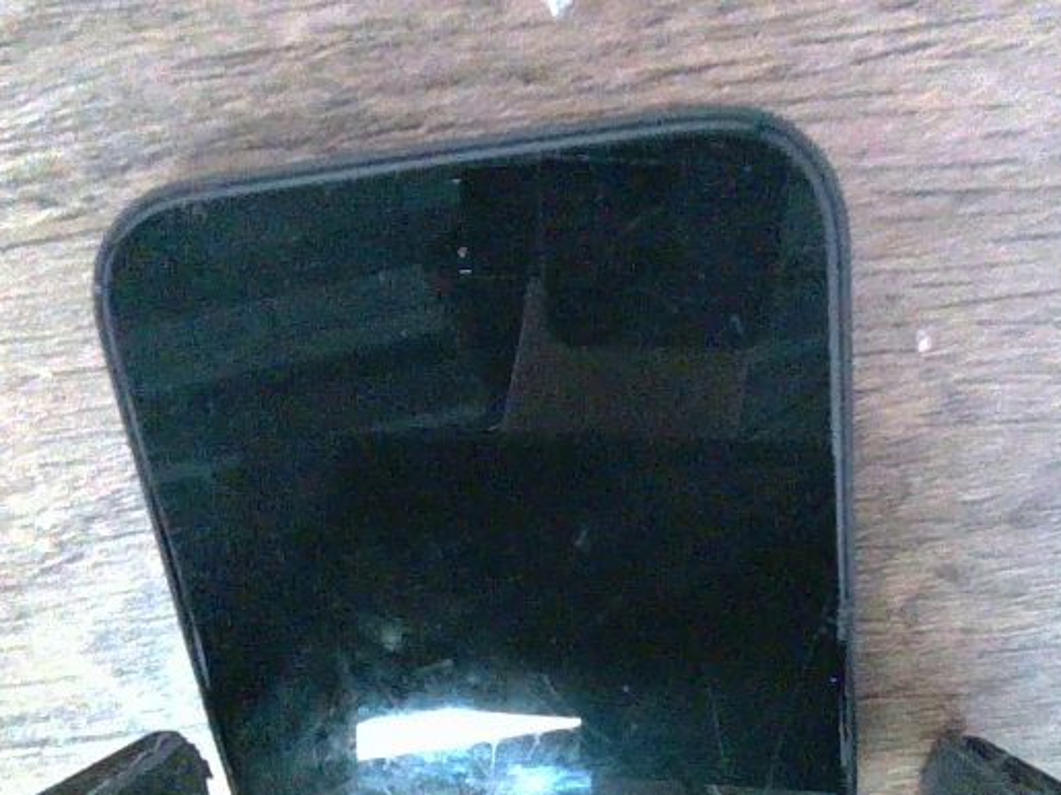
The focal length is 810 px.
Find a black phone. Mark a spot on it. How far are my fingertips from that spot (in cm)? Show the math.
Where the fingertips would meet: at (565, 784), depth: about 9.5 cm
Black phone: at (485, 412), depth: about 7.9 cm
Forward = object depth - fingertip depth = 7.9 - 9.5 = -1.6 cm
Right of the fingertips: about -0.8 cm
Down from the fingertips: about -4.2 cm
Total distance = sqrt(forward^2 + right^2 + down^2) = sqrt((-1.6)^2 + (-0.8)^2 + (-4.2)^2) = 4.6 cm
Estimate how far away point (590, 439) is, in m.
0.079
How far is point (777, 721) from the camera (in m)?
0.086
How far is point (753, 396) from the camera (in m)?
0.077
